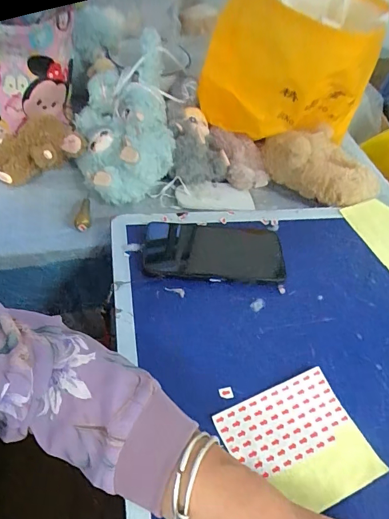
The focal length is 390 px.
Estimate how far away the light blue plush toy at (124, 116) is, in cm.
56.8
